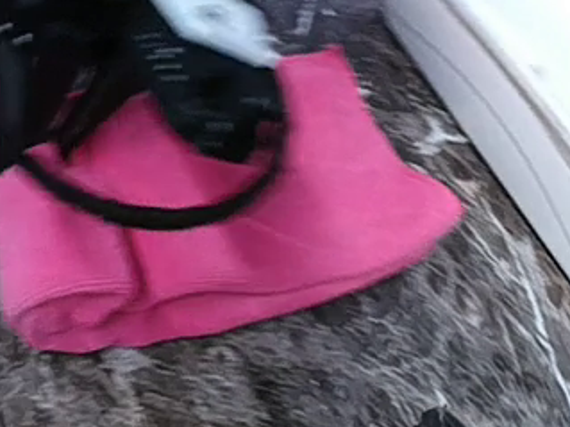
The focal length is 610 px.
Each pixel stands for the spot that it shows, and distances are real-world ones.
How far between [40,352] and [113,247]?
0.193 ft

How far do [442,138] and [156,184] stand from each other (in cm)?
19.9

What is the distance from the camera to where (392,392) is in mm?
273

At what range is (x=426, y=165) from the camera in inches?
14.31

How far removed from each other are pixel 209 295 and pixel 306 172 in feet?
0.254

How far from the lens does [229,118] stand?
6.57 inches

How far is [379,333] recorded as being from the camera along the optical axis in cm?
28.8

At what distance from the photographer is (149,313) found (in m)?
0.237

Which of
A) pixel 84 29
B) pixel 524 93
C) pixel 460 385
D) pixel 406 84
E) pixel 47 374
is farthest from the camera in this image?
pixel 406 84

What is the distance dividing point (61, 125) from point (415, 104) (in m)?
0.238

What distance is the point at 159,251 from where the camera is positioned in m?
0.242

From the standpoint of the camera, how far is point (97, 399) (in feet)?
0.746

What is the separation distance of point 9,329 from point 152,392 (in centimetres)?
6.3

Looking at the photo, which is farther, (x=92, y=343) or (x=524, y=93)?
(x=524, y=93)

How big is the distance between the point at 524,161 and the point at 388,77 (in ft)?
0.366

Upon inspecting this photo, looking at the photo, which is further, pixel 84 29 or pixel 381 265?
pixel 381 265

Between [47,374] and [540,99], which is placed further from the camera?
[540,99]

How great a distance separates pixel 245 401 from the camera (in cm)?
24.8

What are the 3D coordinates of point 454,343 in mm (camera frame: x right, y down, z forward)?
(86, 66, 299)

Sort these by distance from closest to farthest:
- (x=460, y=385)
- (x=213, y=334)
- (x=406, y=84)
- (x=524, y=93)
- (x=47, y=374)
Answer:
(x=47, y=374), (x=213, y=334), (x=460, y=385), (x=524, y=93), (x=406, y=84)

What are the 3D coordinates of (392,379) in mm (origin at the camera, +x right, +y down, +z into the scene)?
(51, 77, 276)

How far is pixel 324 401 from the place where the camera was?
0.852 feet

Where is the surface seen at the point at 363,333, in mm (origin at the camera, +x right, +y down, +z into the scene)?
(38, 57, 286)
